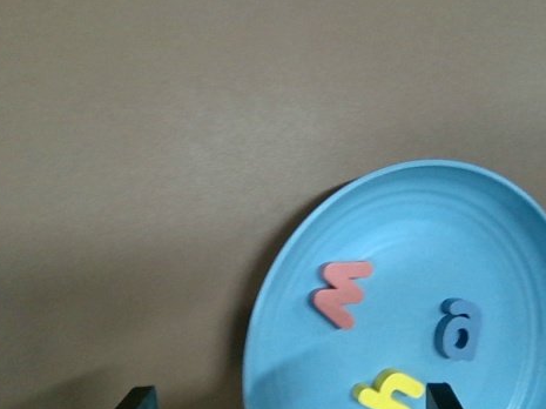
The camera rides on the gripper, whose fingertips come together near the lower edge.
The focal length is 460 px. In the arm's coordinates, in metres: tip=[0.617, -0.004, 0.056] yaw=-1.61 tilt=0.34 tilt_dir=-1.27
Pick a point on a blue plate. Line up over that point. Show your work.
Blue plate: at (444, 229)
Spot straight below the gripper: (267, 356)
Gap right in the image: about 0.102 m
Gap up in the image: about 0.056 m
Image right, in the arm's axes = (cos(yaw), sin(yaw)) = (cos(-1.61), sin(-1.61)) = (-0.039, -0.999)
Image up, in the arm's axes = (-sin(yaw), cos(yaw)) = (0.999, -0.039)
Move = gap right * image right + gap up * image up = 0.102 * (-0.039, -0.999) + 0.056 * (0.999, -0.039) = (0.052, -0.104) m
New position = tip + move = (0.617, -0.004) + (0.052, -0.104) = (0.669, -0.108) m
Distance to move = sqrt(0.052^2 + (-0.104)^2) = 0.116 m
Lined up before moving (within 0.02 m)? 0.116 >= 0.02, so no
